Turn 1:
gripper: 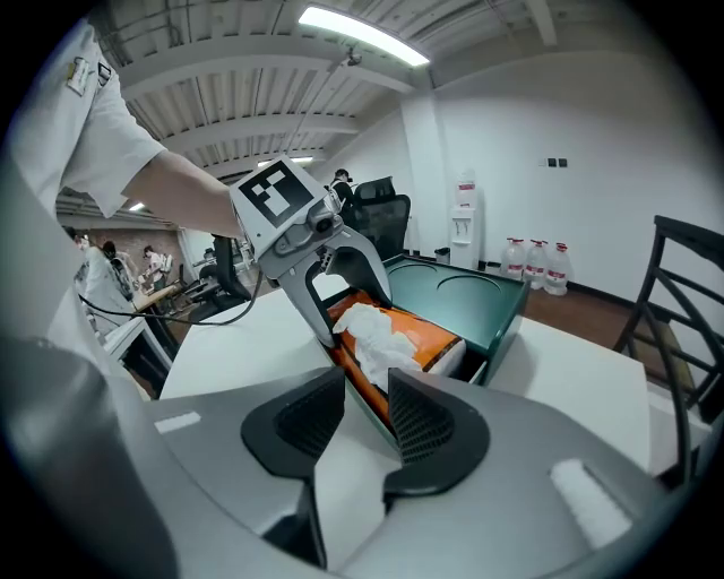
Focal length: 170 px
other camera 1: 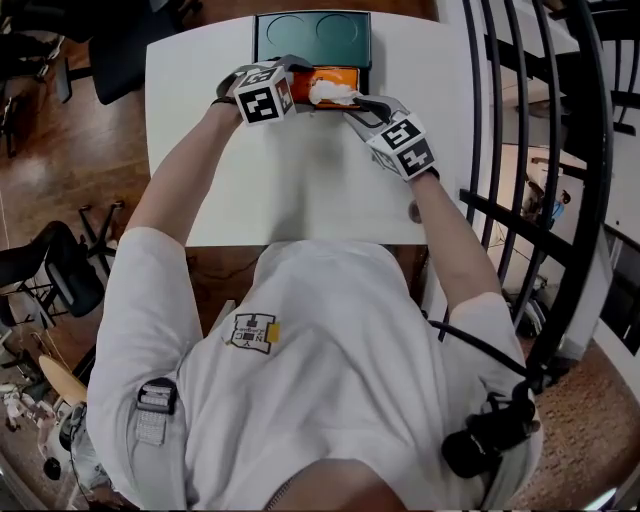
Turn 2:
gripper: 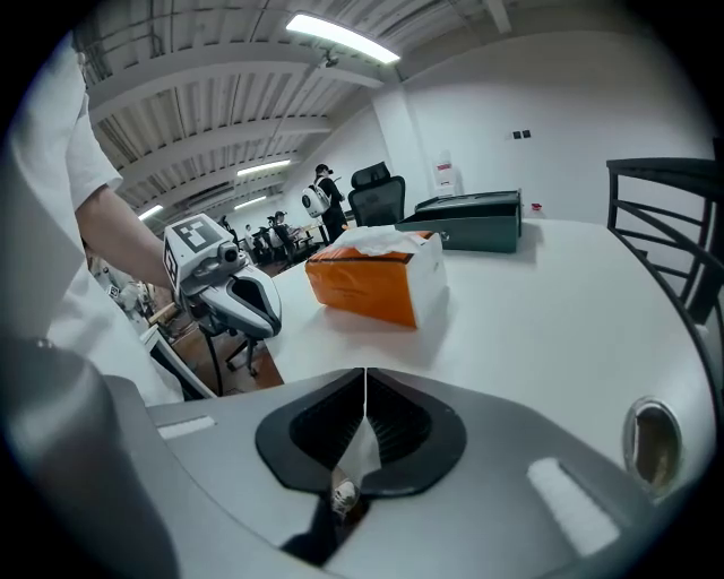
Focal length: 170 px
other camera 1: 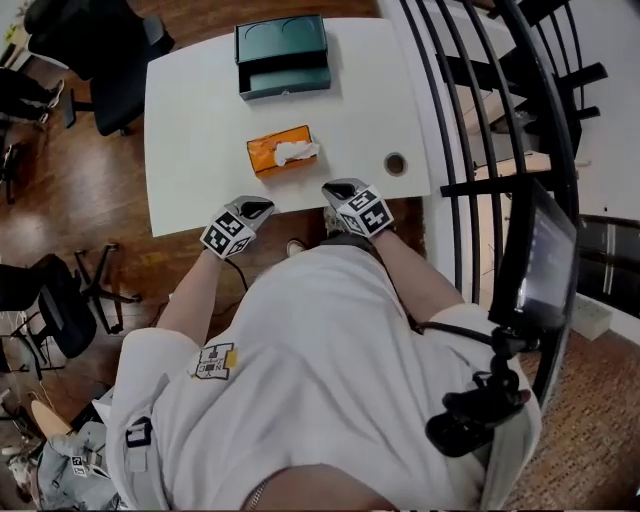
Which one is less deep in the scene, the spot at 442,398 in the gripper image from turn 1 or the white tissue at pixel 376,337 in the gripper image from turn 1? Going with the spot at 442,398 in the gripper image from turn 1.
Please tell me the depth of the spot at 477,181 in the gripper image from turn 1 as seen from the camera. Estimated at 1594 millimetres.
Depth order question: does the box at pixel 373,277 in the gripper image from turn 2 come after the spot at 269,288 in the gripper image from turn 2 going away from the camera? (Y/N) N
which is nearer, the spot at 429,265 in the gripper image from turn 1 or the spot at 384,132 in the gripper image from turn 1 The spot at 429,265 in the gripper image from turn 1 is closer.
